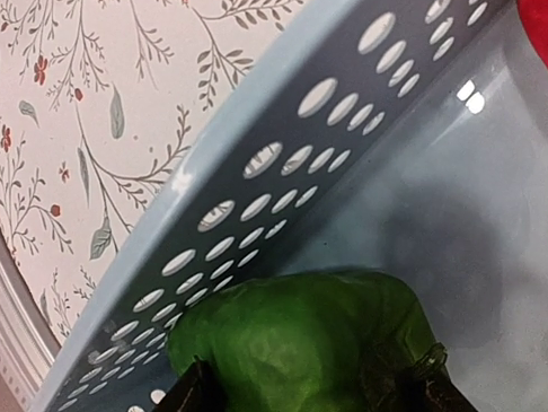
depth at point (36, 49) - 200 millimeters
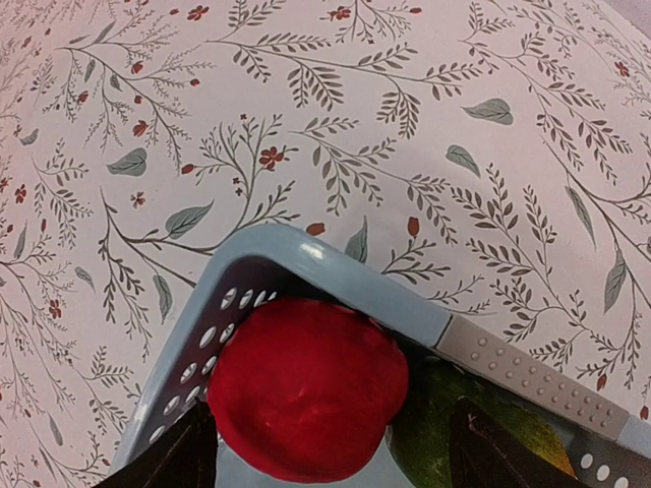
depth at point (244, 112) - 191 millimeters
